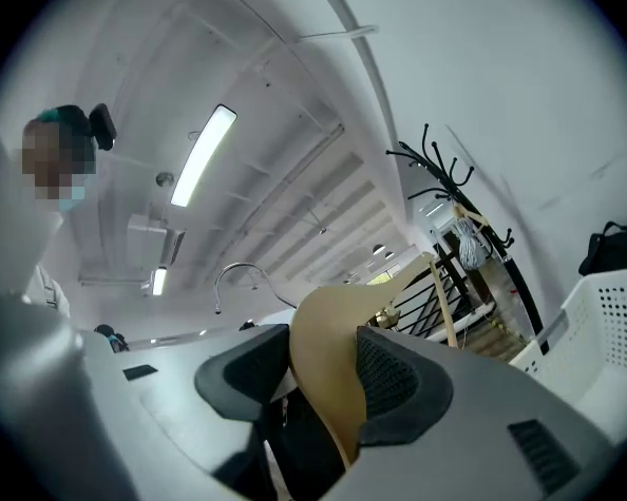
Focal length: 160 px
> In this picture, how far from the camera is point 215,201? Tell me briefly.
Estimated at 2.48 m.
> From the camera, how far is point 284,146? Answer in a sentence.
I'd estimate 2.21 m.
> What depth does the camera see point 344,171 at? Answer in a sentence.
I'd estimate 3.26 m.
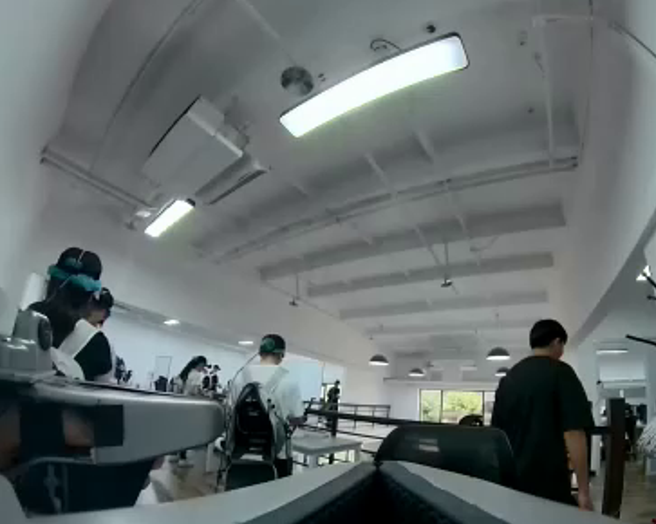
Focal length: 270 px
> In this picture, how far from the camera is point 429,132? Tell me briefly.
Estimated at 2.43 m.
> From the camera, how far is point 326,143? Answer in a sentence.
I'd estimate 2.77 m.
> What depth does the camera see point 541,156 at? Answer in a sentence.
I'd estimate 2.06 m.
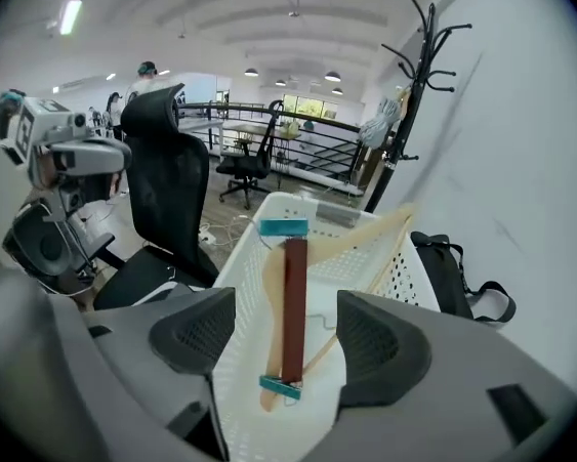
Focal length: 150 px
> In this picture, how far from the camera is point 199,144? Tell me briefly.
Estimated at 0.32 m.
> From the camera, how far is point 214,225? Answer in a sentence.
I'd estimate 1.53 m.
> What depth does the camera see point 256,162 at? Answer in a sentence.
I'd estimate 1.60 m.
